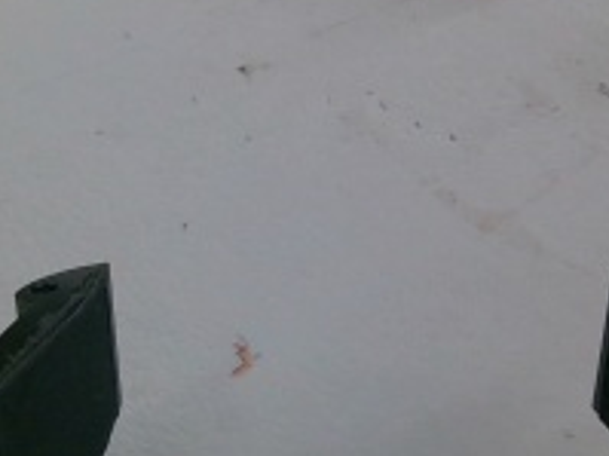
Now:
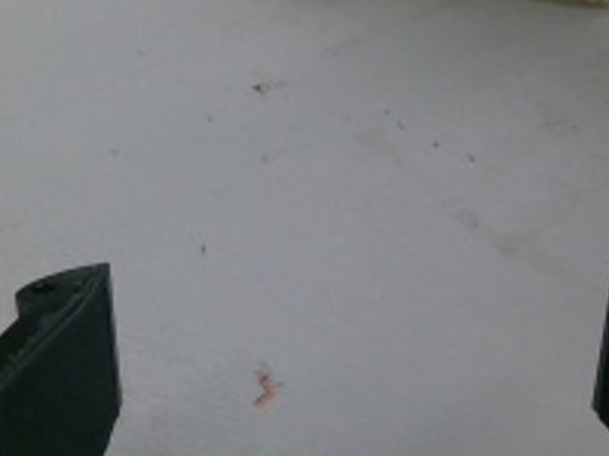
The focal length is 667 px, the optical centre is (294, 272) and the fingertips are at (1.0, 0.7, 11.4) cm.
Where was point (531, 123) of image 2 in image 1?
[513, 104]
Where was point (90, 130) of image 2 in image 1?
[75, 110]
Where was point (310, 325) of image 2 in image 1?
[290, 300]
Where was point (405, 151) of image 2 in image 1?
[387, 131]
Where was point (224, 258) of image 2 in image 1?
[206, 235]
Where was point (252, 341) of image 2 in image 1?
[232, 314]
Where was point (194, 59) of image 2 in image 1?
[180, 41]
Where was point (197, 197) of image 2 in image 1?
[180, 175]
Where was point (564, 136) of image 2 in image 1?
[545, 116]
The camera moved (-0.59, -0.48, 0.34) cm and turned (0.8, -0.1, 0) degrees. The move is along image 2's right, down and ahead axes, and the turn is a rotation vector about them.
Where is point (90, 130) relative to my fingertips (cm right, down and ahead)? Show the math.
In image 1: (75, 110)
Lens distortion: small
With the camera's turn undone = (75, 110) rotated by (-0.8, 0.1, 0) degrees = (77, 120)
Shift in x = 77 − 90 = -13 px
Pixels from centre = 77 − 294 = -217 px
Depth = (focal length × move right − pixels from centre × move ahead) / shift = (667 × (-0.59) − (-217) × 0.34) / (-13) = (-393.53 − (-73.78)) / (-13) = -319.75 / (-13) = 24.6 cm
Right of the camera = (x − centre x) × depth / focal length = (90 − 294) × 24.6 / 667 = -7.5 cm
Down from the camera = (y − centre y) × depth / focal length = (130 − 272) × 24.6 / 667 = -5.2 cm
Offset = (right, down, depth) − fingertips = (-7.5, -5.2, 24.6) − (1.0, 0.7, 11.4) = (-8.5, -5.9, 13.2) cm
Would the fingertips close on that exact spot? no
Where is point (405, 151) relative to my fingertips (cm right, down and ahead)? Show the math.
In image 1: (387, 131)
Lens distortion: small
With the camera's turn undone = (387, 131) rotated by (-0.8, 0.1, 0) degrees = (388, 141)
Shift in x = 388 − 405 = -17 px
Pixels from centre = 388 − 294 = 94 px
Depth = (focal length × move right − pixels from centre × move ahead) / shift = (667 × (-0.59) − 94 × 0.34) / (-17) = (-393.53 − 31.96) / (-17) = -425.49 / (-17) = 25.0 cm
Right of the camera = (x − centre x) × depth / focal length = (405 − 294) × 25.0 / 667 = 4.2 cm
Down from the camera = (y − centre y) × depth / focal length = (151 − 272) × 25.0 / 667 = -4.5 cm
Offset = (right, down, depth) − fingertips = (4.2, -4.5, 25.0) − (1.0, 0.7, 11.4) = (3.2, -5.2, 13.6) cm
Would the fingertips close on that exact spot? no
